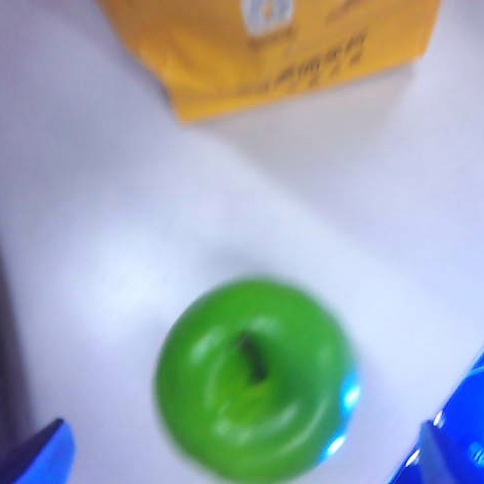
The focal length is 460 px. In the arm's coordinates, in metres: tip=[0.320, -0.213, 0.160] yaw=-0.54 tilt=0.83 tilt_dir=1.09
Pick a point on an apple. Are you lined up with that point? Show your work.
Apple: pixel (257, 390)
Spot straight below the gripper: (271, 413)
Gap right in the image ≈ -0.005 m
Gap up in the image ≈ 0.007 m
Image right, in the arm's axes = (cos(yaw), sin(yaw)) = (cos(-0.54), sin(-0.54)) = (0.858, -0.514)
Image up, in the arm's axes = (-sin(yaw), cos(yaw)) = (0.514, 0.858)
Move = gap right · image right + gap up · image up = -0.005 · (0.858, -0.514) + 0.007 · (0.514, 0.858) = (-0.001, 0.009) m
Goal = tip + move = (0.320, -0.213) + (-0.001, 0.009) = (0.319, -0.204) m
Distance to move = √((-0.001)² + 0.009²) = 0.009 m
Lined up (within 0.02 m)? 0.009 < 0.02, so yes
